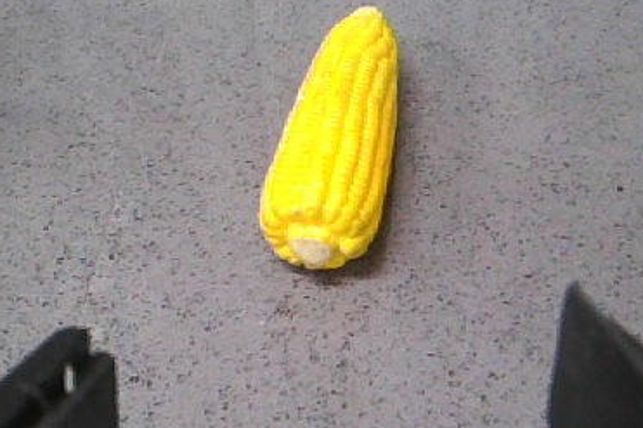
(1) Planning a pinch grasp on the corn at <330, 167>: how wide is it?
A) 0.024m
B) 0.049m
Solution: B)
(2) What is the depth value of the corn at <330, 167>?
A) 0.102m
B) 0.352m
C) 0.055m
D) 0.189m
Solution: B)
